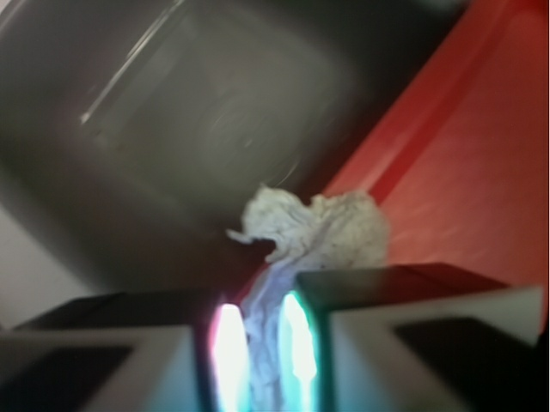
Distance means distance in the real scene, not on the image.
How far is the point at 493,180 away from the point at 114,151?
18.2 centimetres

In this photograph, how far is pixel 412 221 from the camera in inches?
3.48

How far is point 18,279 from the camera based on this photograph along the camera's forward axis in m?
0.107

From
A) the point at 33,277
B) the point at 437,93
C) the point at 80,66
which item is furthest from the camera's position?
the point at 80,66

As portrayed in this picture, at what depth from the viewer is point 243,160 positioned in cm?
16.1

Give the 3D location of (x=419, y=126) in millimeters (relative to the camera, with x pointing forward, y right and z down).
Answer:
(78, 45, -24)

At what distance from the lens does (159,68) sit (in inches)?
6.49

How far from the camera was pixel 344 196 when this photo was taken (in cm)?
7.7

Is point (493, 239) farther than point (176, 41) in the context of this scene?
No

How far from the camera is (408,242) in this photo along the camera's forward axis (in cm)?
8.8

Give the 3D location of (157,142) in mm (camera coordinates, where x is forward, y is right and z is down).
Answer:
(164, -60, -40)

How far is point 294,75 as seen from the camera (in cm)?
15.8

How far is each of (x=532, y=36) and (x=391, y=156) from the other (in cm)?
8.1

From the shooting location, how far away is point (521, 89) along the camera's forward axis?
8.7 centimetres

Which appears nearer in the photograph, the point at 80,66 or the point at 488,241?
the point at 488,241

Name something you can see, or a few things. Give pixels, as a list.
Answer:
- paper (322, 225)

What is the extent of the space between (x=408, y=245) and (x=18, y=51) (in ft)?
0.628

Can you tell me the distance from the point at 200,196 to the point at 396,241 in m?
0.108
